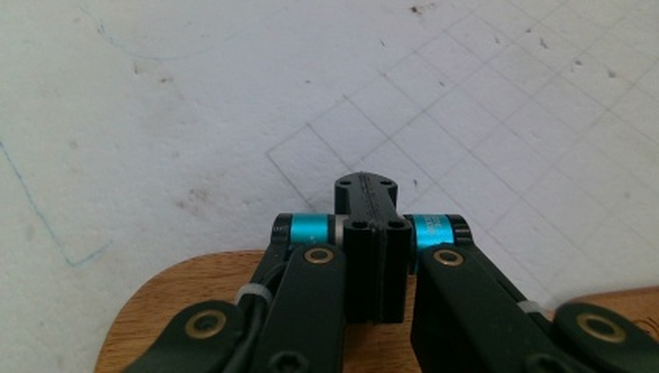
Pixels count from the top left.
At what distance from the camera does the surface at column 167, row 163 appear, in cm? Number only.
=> 12.2
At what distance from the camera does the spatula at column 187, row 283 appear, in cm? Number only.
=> 9.4
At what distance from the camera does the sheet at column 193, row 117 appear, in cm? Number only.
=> 13.0
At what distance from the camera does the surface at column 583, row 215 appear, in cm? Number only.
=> 11.8
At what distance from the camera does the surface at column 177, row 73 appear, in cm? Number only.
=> 13.9
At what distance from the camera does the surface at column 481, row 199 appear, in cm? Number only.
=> 11.9
